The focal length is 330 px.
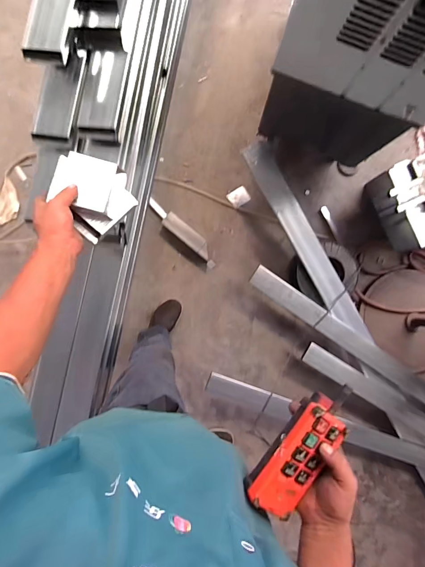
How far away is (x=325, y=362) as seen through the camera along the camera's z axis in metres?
1.356

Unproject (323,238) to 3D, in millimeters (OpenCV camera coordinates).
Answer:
(505, -206, 1510)

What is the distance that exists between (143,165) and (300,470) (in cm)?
81.0

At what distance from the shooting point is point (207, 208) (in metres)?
1.442

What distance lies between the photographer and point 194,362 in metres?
1.421

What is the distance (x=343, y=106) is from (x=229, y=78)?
1.675 ft

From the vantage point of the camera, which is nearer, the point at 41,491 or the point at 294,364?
the point at 41,491

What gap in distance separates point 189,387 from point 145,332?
31.8cm

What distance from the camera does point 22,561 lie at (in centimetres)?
17.6

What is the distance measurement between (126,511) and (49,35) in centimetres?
87.8

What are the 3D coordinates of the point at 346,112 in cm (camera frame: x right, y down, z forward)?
(55.9, -71.3, 138.2)

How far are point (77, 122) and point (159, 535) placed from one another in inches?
31.92

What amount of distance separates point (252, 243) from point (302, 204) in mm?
322

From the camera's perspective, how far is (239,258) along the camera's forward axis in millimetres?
1453

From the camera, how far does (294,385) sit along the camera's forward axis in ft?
4.625

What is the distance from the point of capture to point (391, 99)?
90.2 centimetres

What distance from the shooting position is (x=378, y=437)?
141.7cm

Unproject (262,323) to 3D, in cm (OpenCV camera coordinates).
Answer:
(21.5, 16.9, 142.2)

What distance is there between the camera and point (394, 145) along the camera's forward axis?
4.589ft

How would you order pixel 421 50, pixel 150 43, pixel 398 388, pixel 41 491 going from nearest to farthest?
pixel 41 491, pixel 421 50, pixel 150 43, pixel 398 388

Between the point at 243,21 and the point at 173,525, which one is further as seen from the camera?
the point at 243,21

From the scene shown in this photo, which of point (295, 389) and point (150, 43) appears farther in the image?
point (295, 389)

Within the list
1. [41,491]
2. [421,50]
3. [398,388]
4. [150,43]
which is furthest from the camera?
[398,388]
